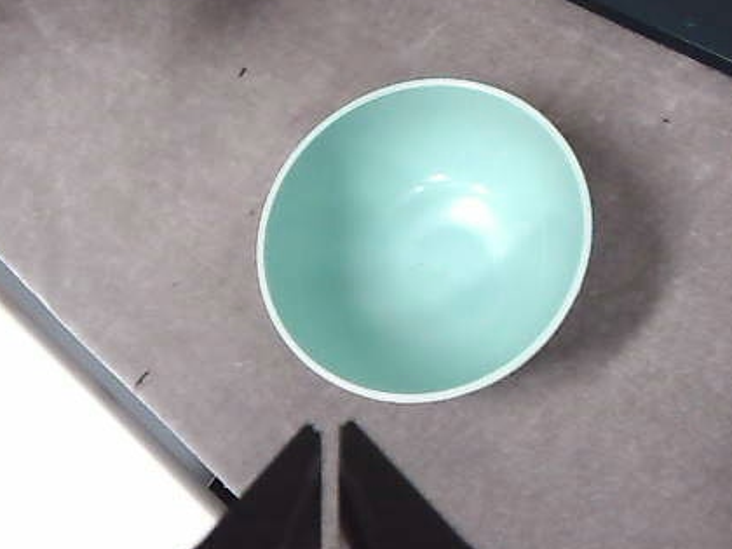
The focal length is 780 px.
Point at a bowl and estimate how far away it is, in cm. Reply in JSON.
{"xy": [426, 239], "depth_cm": 33.0}
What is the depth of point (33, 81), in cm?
44.3
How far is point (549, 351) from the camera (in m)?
0.306
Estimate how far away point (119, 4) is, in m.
0.437
